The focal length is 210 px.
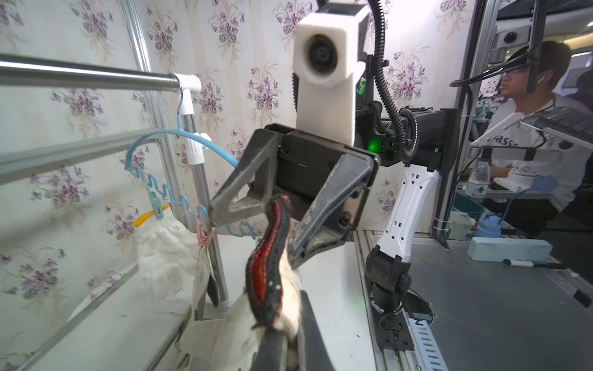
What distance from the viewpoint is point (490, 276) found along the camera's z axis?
585 mm

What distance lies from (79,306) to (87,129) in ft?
1.50

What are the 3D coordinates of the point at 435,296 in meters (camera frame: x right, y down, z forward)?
(0.370, 0.274, 0.537)

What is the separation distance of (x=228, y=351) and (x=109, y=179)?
0.63 m

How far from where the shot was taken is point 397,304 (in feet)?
1.55

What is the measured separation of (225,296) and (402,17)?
0.83m

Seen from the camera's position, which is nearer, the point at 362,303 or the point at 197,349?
the point at 197,349

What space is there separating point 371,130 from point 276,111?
540 millimetres

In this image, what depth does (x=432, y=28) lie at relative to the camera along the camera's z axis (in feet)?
1.92

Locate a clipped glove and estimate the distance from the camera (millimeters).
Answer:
[163, 250], 484 millimeters

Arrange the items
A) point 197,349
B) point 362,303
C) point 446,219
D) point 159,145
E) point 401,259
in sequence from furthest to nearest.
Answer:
point 159,145 > point 446,219 > point 362,303 > point 401,259 > point 197,349

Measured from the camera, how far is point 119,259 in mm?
676

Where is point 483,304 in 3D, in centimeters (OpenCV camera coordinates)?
(47.0, 28.0, 51.1)

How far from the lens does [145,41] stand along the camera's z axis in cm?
71.1

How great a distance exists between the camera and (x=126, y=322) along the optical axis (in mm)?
513

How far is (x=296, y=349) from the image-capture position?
6.8 centimetres

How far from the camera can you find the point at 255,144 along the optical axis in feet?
0.52

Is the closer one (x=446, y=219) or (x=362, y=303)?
(x=362, y=303)
